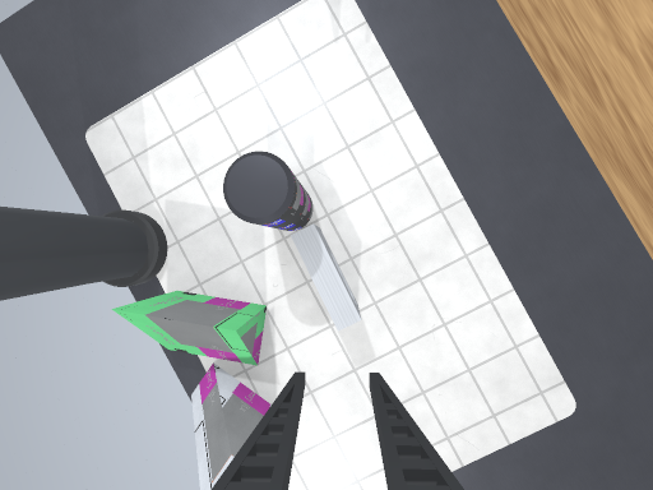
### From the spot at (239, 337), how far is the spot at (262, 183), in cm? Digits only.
14.1

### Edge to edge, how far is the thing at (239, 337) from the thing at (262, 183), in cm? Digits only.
9.2

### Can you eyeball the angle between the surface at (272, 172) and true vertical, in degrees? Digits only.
90

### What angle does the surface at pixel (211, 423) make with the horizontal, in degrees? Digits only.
52

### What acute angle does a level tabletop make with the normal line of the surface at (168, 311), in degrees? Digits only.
1

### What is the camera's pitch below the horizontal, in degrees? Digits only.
86

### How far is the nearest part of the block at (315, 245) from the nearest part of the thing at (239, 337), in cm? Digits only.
7.3

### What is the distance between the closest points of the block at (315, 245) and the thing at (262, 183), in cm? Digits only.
0.8

